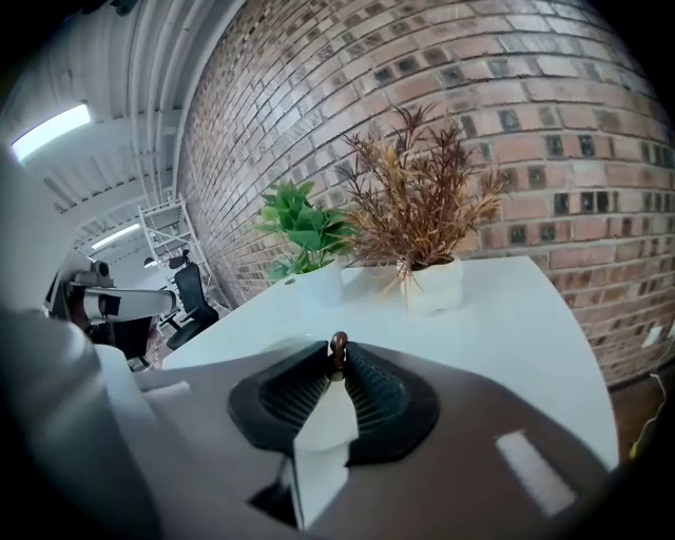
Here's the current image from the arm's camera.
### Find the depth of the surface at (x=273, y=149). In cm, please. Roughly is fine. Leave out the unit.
48

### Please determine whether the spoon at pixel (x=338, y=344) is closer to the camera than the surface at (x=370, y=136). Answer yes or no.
Yes

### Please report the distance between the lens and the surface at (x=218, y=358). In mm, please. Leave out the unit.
275

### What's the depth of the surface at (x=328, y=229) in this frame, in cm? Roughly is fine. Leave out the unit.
31

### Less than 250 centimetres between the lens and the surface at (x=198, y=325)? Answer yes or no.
Yes

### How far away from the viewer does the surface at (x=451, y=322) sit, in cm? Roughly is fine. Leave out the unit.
19

